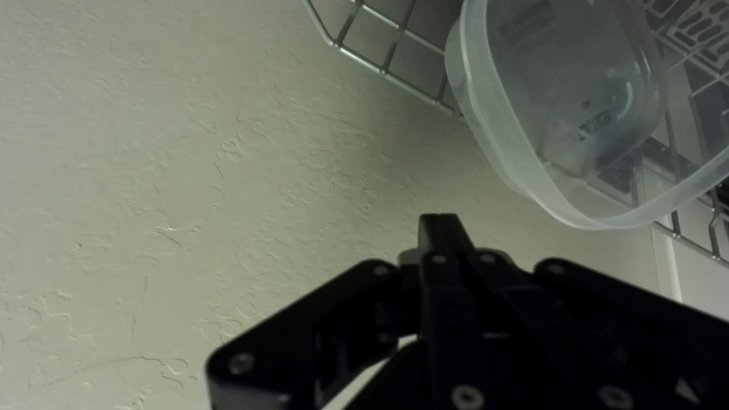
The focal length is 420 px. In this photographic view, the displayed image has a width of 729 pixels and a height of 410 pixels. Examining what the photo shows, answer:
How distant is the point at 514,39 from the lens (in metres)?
0.30

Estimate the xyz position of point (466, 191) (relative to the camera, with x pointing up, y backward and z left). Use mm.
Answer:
(15, -422, -101)

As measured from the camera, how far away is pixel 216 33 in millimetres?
392

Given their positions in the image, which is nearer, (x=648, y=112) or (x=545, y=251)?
(x=648, y=112)

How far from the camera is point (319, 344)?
3.76 inches

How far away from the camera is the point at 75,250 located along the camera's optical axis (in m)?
0.27

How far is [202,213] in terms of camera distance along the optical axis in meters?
0.31

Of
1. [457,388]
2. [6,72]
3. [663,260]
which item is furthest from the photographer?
[663,260]

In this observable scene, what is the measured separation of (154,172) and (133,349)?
0.13 metres

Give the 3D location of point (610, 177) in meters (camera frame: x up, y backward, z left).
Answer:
(0.021, -0.312, -0.181)

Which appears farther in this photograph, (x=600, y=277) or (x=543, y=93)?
(x=543, y=93)

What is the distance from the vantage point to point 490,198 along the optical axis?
43.0cm

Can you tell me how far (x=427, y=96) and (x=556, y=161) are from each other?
0.378 ft

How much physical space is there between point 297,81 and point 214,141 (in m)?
0.11

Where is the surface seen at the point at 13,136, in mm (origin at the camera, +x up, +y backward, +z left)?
(47, -284, 240)

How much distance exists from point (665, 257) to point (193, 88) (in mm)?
545

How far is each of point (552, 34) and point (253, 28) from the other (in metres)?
0.28

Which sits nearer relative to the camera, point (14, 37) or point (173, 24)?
point (14, 37)

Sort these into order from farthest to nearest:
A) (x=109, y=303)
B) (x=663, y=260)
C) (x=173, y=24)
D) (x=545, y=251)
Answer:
(x=663, y=260) > (x=545, y=251) > (x=173, y=24) > (x=109, y=303)

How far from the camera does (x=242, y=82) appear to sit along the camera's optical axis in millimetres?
378

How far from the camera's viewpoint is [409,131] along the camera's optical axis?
0.43m

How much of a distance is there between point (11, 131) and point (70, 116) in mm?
36

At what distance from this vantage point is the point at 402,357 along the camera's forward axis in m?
0.09
